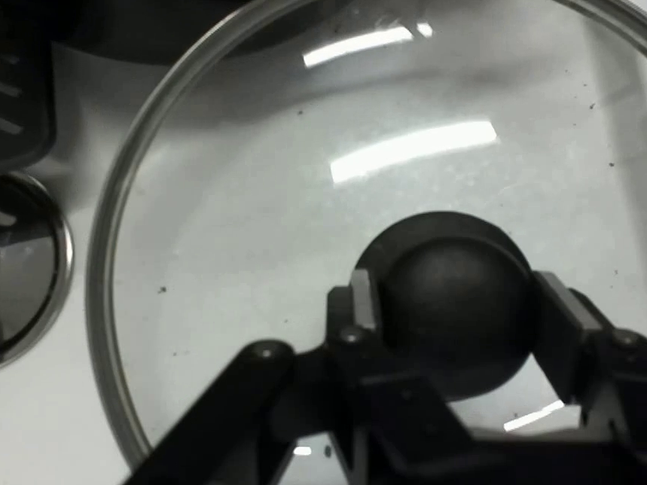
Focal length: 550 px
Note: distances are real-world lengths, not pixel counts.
**I'd like to know the distance between point (513, 271) and point (400, 450).**
8.8 cm

**I'd like to know the distance between point (183, 456) and point (646, 344).**
10.1 cm

**I'd like to know the distance between point (208, 202) and point (194, 202).**
0.7 cm

**Which is the more faraway one, point (513, 271) or point (400, 450)?**
Point (513, 271)

